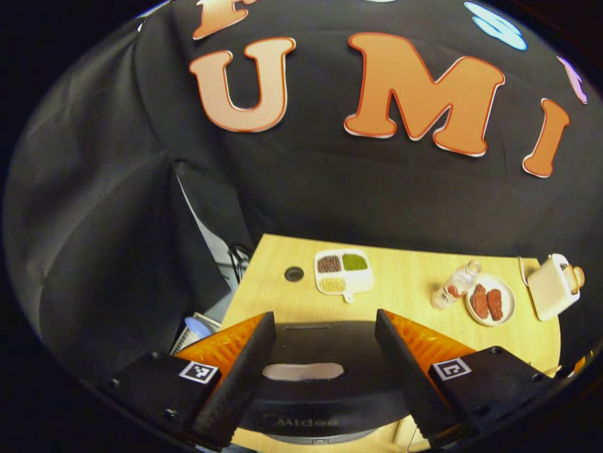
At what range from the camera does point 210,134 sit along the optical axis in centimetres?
60.6

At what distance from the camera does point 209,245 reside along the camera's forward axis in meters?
1.16

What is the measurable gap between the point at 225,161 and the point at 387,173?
0.53 m

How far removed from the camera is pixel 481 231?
52.4cm

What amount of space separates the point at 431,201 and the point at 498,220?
0.881ft

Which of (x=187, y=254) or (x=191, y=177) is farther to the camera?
(x=187, y=254)

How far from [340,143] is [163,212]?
28.35 inches

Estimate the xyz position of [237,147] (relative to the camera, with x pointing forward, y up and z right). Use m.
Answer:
(0.584, 0.268, -0.198)

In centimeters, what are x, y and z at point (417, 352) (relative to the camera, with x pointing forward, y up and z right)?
(8.2, -7.7, 5.9)

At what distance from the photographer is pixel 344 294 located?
0.54 metres

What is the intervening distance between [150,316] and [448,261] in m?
1.23

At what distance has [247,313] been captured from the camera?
1.674ft

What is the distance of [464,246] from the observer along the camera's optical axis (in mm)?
601

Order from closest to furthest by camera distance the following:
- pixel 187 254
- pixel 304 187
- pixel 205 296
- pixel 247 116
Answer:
pixel 247 116 → pixel 304 187 → pixel 187 254 → pixel 205 296

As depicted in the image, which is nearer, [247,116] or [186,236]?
[247,116]

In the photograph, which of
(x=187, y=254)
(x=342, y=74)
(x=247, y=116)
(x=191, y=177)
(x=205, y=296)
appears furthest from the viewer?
(x=205, y=296)

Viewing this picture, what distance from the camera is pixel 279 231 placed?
81.6 centimetres

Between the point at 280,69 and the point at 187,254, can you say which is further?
the point at 187,254

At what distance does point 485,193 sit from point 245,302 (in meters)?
0.77

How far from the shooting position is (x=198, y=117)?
22.15 inches

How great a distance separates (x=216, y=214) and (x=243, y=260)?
39.0 centimetres

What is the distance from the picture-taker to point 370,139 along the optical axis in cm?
43.4

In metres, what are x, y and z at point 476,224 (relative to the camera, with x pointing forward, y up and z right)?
(0.518, 0.004, 0.556)
